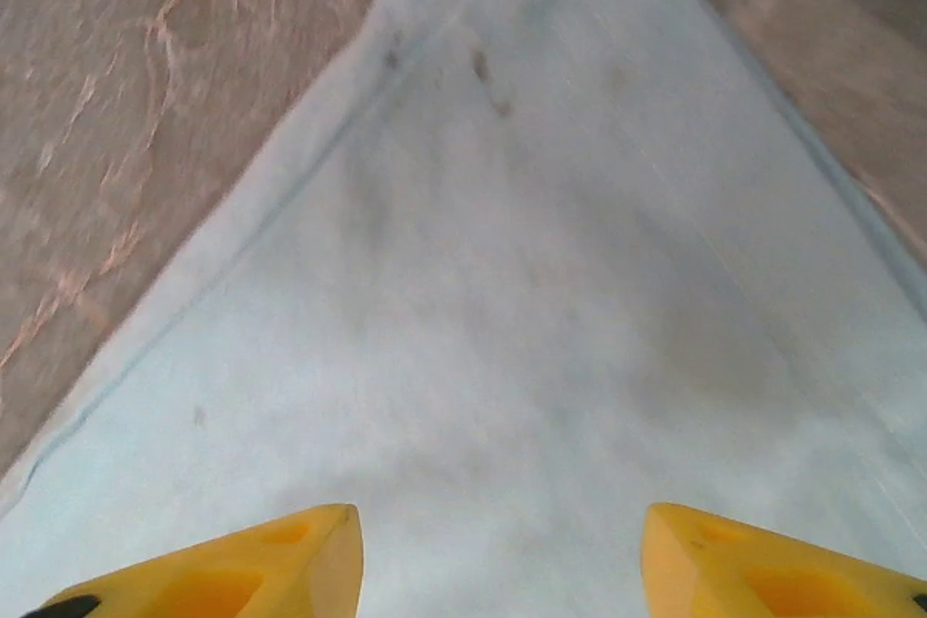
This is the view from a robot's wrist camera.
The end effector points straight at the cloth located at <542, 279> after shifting 8 mm right and 28 mm up.
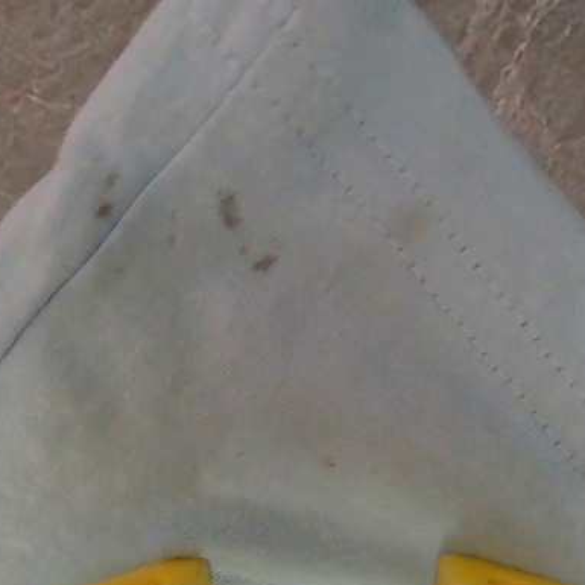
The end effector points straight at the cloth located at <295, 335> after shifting 4 mm left and 39 mm up.
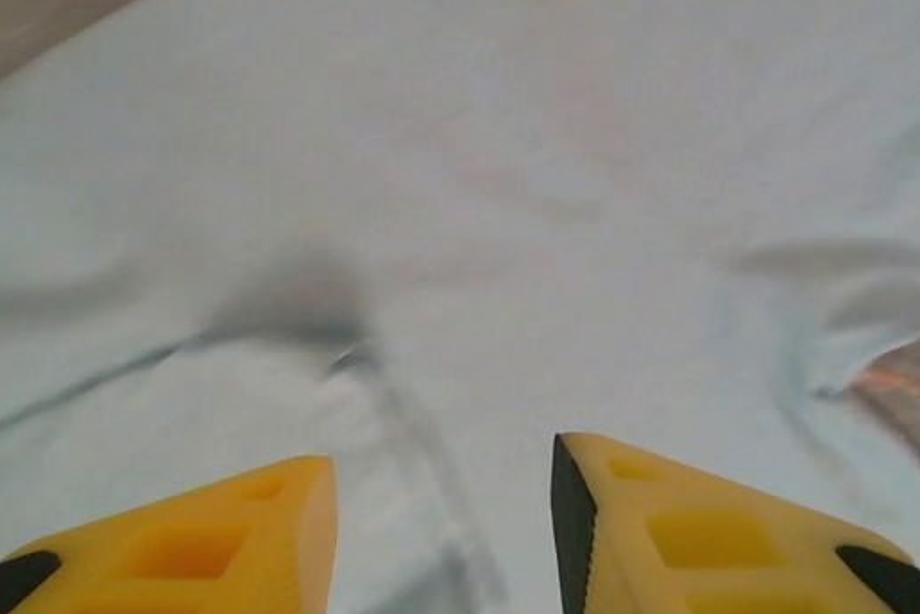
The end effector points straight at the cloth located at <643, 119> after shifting 63 mm right and 1 mm up.
